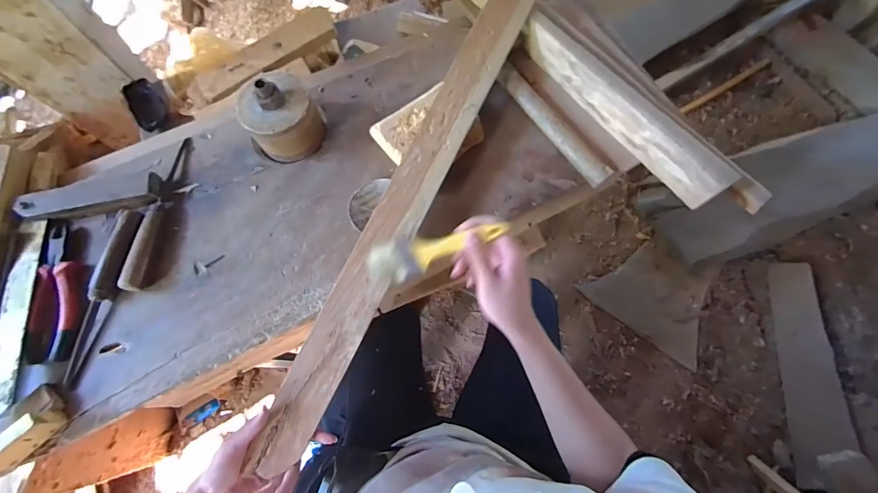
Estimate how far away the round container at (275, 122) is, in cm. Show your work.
Edges: (254, 78), (309, 156)
Physical size across the view ≈ 13.6 cm
Size in the image = √((309 − 254)² + (156 − 78)²) = 95 px
Focal length ≈ 390 px
Distance from the camera = focal length × physical size ÷ size in the image = 390 × 13.6 ÷ 95 = 55.8 cm
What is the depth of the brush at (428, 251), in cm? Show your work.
Edges: (369, 270), (510, 226)
Physical size across the view ≈ 18.1 cm
Size in the image = √((510 − 369)² + (270 − 226)²) = 148 px
Distance from the camera = focal length × physical size ÷ size in the image = 390 × 18.1 ÷ 148 = 47.7 cm
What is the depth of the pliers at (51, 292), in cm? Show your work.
Edges: (67, 221), (42, 362)
Physical size across the view ≈ 19.7 cm
Size in the image = √((67 − 42)² + (362 − 221)²) = 143 px
Distance from the camera = focal length × physical size ÷ size in the image = 390 × 19.7 ÷ 143 = 53.7 cm
